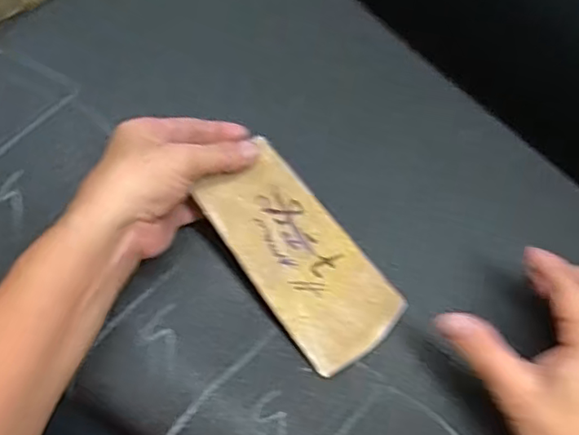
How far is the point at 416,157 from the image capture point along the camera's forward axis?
1.422 ft

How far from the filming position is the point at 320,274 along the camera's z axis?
0.375m

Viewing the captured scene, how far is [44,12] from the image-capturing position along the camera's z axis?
46.0 centimetres

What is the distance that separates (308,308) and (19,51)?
28.7cm

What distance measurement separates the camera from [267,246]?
1.209 ft

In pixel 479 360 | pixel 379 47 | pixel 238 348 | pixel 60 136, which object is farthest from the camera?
pixel 379 47

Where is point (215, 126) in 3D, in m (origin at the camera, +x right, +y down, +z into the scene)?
(-0.048, -0.058, 0.387)

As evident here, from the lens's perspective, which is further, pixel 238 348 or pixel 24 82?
pixel 24 82

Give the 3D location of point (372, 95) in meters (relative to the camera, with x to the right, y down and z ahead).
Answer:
(0.063, -0.092, 0.455)

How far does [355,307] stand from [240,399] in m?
0.093

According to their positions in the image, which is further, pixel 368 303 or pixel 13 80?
pixel 13 80

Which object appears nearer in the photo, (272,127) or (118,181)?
(118,181)

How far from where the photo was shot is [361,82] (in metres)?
0.460

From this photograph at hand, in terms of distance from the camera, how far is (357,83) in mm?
459

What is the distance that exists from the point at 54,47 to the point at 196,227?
17.7 centimetres

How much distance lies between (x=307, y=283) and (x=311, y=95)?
0.158m

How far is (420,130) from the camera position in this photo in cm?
44.3

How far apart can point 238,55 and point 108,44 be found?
96 mm

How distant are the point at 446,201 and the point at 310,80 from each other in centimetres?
13.9

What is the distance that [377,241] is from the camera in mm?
400

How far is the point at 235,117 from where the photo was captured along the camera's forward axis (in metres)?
0.432

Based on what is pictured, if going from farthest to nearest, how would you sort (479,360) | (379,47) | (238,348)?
(379,47)
(238,348)
(479,360)

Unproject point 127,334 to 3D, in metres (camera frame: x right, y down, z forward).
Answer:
(-0.101, 0.073, 0.362)
